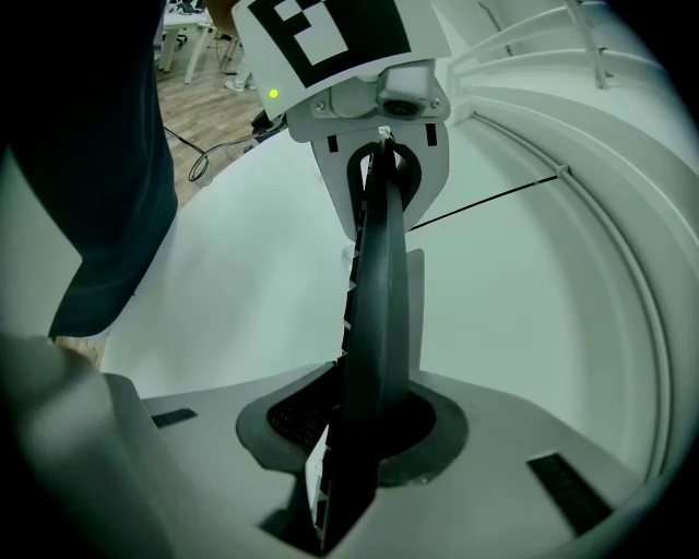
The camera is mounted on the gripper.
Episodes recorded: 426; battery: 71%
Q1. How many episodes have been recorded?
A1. 426 episodes

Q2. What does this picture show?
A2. A wide-angle view from a gripper shows its jaws around a long black object above a white surface, with a person in dark clothing at the left and a wooden-look floor behind.

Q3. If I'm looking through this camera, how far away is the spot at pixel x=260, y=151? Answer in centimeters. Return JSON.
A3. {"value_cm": 41.3}

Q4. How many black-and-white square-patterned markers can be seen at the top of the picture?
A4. One

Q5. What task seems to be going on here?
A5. Gripping a long black object

